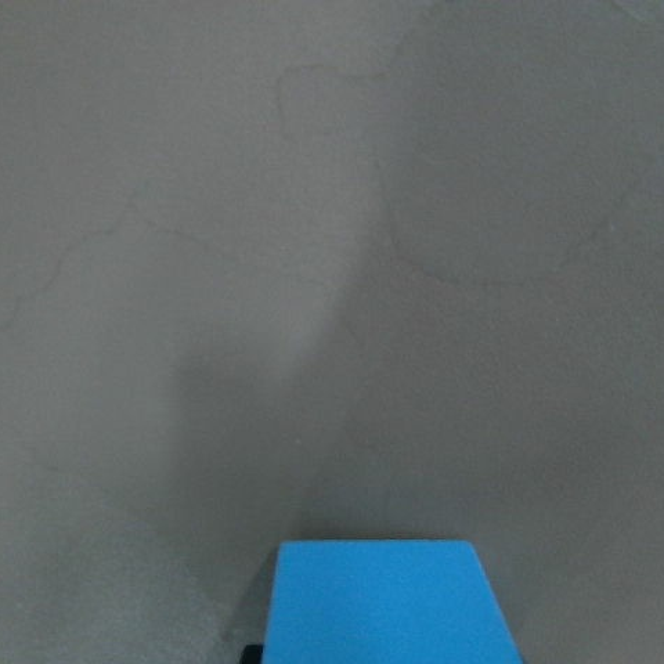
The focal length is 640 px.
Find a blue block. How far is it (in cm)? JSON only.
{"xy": [353, 602], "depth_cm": 13.1}
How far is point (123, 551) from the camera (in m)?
0.172
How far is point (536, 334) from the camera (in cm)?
15.3
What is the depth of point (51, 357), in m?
0.164
